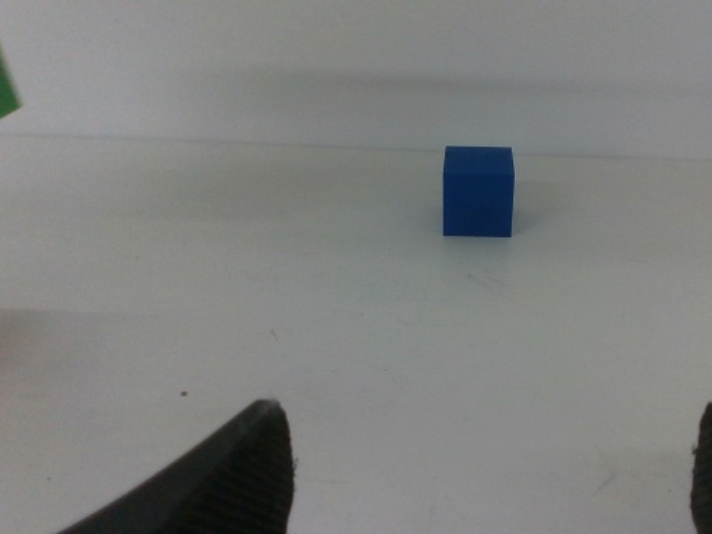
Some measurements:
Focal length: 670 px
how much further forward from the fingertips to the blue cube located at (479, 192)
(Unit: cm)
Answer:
36.3 cm
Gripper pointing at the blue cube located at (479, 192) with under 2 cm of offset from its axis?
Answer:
no
